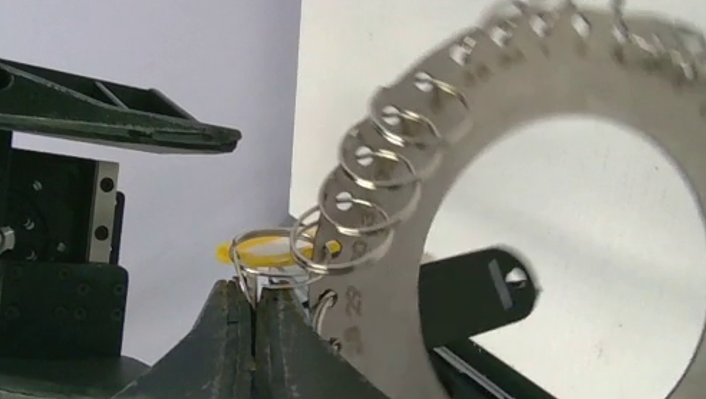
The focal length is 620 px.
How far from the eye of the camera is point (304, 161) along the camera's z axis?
2.402ft

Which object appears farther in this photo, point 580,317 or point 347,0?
point 347,0

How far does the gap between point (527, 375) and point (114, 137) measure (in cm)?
32.4

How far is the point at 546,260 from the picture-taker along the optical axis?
0.404 m

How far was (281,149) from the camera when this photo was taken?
0.808 meters

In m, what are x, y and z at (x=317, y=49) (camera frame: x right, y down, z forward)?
(-0.041, -0.166, 0.691)

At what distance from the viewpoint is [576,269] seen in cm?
38.4

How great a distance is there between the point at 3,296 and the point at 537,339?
0.321 m

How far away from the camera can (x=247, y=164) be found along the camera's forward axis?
793mm

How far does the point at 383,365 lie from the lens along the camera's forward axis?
0.149m

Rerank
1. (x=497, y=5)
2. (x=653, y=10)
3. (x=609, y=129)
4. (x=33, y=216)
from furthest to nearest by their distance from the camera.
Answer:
(x=497, y=5) → (x=609, y=129) → (x=653, y=10) → (x=33, y=216)

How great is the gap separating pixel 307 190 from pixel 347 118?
0.130 m

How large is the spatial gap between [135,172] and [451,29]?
43.1 centimetres

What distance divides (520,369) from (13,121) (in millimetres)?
351

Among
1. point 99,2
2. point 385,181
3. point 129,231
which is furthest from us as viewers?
point 129,231

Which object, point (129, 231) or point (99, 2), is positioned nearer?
point (99, 2)

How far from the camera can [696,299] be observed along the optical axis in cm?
32.0

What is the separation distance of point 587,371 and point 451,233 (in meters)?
0.146

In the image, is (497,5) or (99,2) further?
(99,2)

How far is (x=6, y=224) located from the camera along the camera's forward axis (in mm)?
219

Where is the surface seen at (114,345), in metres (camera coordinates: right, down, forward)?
(-0.094, 0.058, 0.233)

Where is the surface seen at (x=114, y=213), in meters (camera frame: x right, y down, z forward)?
(-0.099, 0.006, 0.246)

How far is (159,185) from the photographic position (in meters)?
0.750
